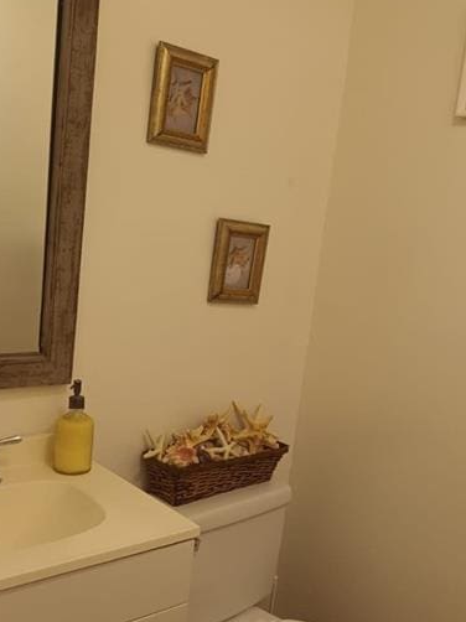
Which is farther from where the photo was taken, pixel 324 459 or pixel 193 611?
pixel 324 459

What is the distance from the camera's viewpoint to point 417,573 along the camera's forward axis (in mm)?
1751

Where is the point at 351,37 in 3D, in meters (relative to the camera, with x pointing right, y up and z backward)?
(0.34, 0.79, -1.94)

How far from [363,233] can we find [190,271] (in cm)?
54

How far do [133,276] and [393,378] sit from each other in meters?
0.76

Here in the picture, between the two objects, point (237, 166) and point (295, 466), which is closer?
point (237, 166)

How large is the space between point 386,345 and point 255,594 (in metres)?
0.78

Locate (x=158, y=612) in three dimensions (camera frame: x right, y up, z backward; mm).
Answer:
(-143, -575, -1241)

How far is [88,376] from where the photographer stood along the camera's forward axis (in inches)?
61.2

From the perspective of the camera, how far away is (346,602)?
193cm

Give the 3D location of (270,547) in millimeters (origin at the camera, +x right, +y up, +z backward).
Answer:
(105, -654, -1795)

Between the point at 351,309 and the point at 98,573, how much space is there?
1084 mm

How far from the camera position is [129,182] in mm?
1548

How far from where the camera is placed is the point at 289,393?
2035 mm

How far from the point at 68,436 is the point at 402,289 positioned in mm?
955

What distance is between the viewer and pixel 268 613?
1.78 metres

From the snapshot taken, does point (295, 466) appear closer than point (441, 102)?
No

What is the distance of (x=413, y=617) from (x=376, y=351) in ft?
2.44

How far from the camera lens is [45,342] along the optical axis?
1.45m

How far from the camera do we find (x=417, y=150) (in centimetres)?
178

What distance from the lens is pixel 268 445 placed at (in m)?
1.80
